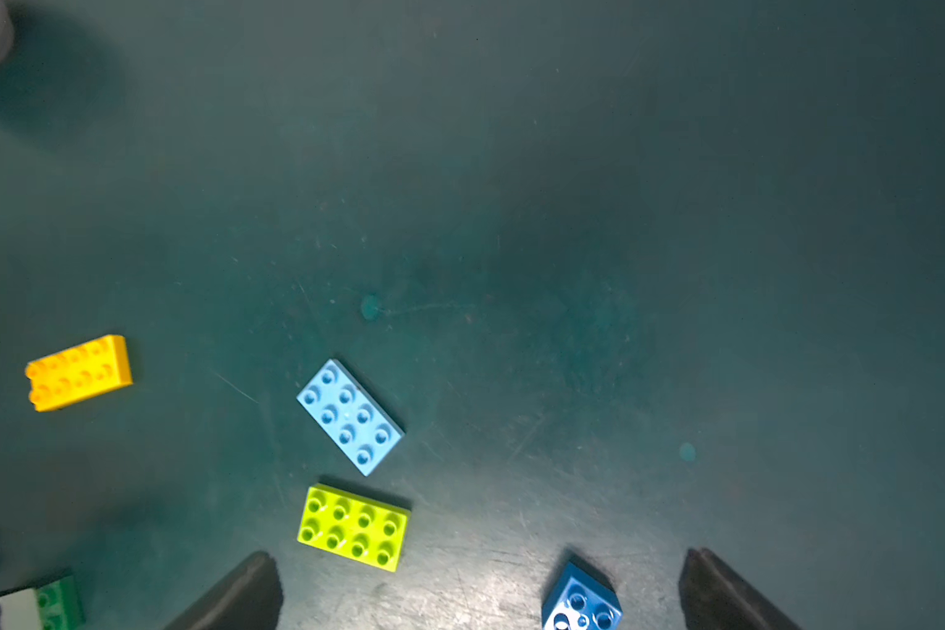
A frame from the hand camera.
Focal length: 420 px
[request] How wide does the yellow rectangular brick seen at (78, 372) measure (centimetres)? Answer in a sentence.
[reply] The width of the yellow rectangular brick seen at (78, 372) is 3.6 centimetres.
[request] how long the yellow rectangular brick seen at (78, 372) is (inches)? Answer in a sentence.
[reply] Measured end to end, the yellow rectangular brick seen at (78, 372) is approximately 2.9 inches.
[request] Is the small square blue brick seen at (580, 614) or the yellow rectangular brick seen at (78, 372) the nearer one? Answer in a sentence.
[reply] Looking at the small square blue brick seen at (580, 614) and the yellow rectangular brick seen at (78, 372), what sits nearer the lens is the small square blue brick.
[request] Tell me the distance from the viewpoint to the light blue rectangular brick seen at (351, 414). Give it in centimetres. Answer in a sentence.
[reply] The range from the camera to the light blue rectangular brick seen at (351, 414) is 26.4 centimetres.
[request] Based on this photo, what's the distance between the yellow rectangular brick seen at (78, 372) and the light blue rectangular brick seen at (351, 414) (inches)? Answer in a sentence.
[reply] The light blue rectangular brick seen at (351, 414) lies at a distance from the yellow rectangular brick seen at (78, 372) of about 7.9 inches.
